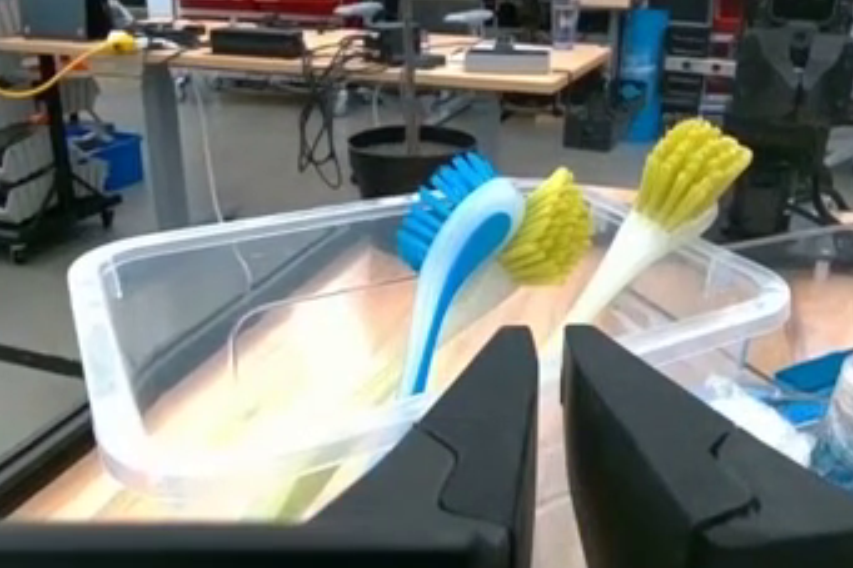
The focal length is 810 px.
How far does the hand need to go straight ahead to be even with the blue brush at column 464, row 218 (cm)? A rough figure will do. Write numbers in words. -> twenty-six centimetres
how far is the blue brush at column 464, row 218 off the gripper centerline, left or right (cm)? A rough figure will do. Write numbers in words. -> left by two centimetres
